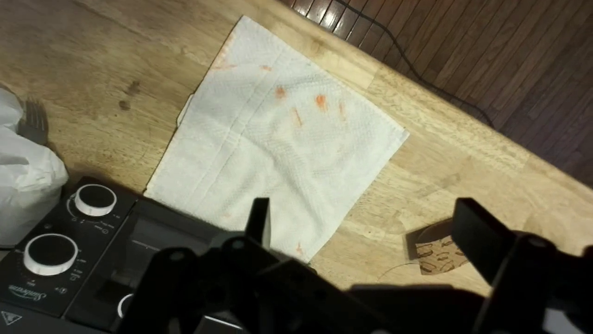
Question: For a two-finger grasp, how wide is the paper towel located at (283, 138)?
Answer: Best guess: 11 in.

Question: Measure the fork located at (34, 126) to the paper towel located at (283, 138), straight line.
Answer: Around 12 in.

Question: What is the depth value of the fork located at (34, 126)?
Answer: Looks like 17 in.

